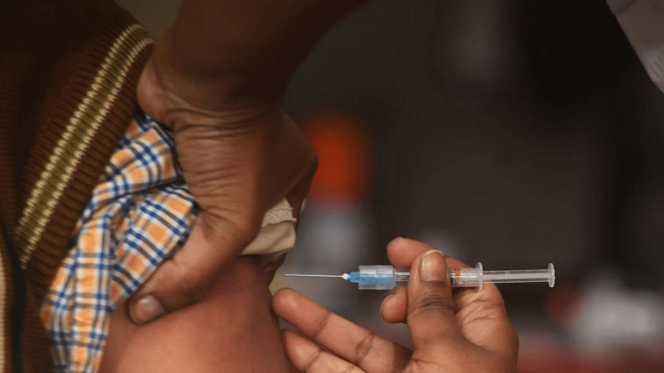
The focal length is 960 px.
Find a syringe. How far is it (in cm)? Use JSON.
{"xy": [455, 274], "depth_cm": 41.2}
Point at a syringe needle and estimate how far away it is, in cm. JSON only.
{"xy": [315, 275], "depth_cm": 40.7}
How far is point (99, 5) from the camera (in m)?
0.363
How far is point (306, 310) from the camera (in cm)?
41.8
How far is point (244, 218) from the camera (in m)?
0.351
